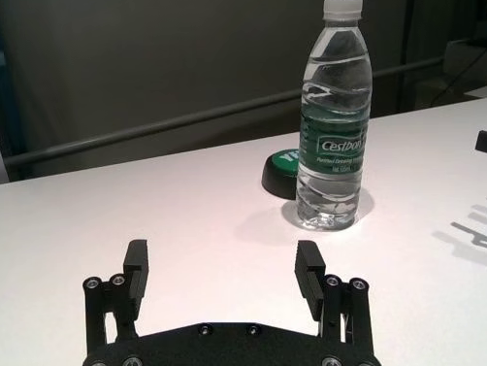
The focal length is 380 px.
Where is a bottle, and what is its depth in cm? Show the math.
Location: (337, 115)
Edge pixels: (301, 110), (370, 115)
Size in pixels = sqrt((370 - 301)**2 + (115 - 110)**2) = 69 px
True size ~ 6.4 cm
Distance from the camera = focal length * true size / size in pixels = 380 * 6.4 / 69 = 35.2 cm
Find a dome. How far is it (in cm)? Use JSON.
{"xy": [283, 172], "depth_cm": 47.0}
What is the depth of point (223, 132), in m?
1.220
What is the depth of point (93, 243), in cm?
42.0
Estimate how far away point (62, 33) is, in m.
0.891
